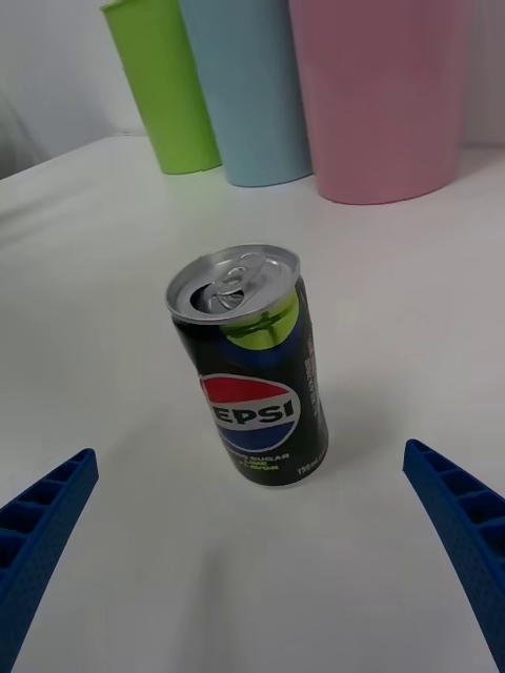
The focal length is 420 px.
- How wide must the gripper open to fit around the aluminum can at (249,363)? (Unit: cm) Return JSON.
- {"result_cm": 4.6}
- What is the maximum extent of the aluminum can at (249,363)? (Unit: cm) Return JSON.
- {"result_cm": 11.1}
